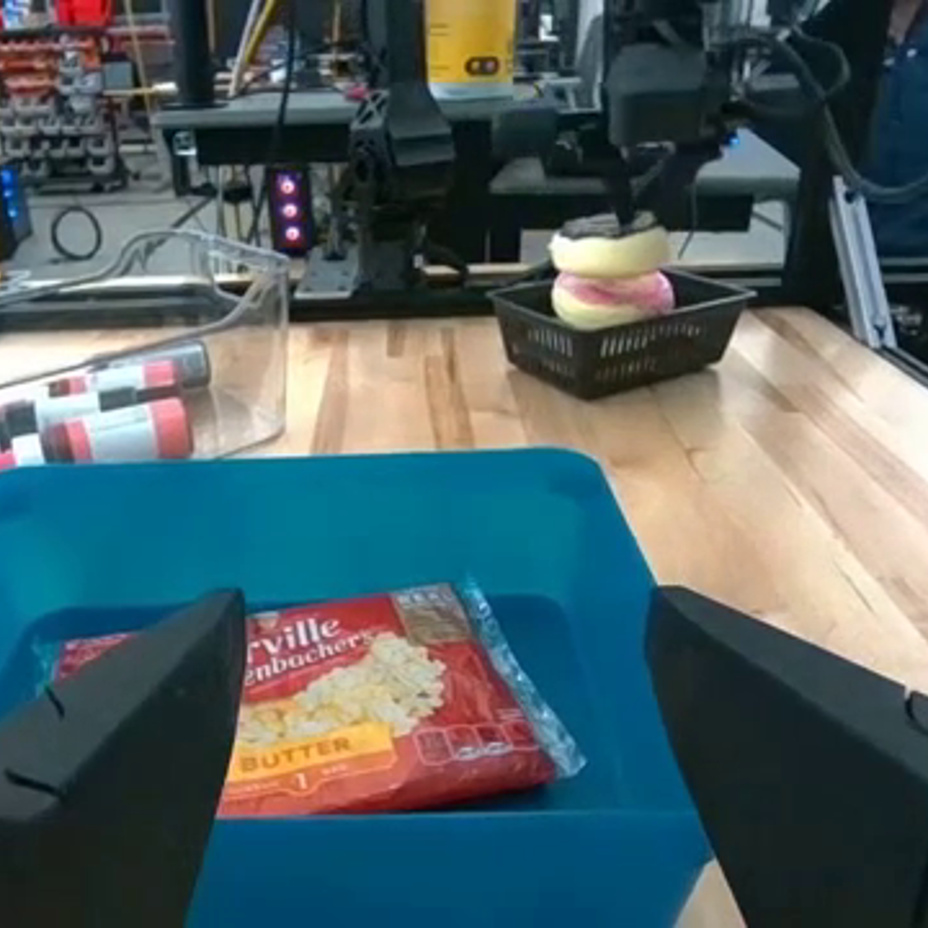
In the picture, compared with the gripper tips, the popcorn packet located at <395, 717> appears lower.
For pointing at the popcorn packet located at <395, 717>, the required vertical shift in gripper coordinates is down.
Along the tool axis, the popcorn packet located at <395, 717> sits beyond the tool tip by 138 millimeters.
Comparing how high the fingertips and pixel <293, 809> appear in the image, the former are higher.
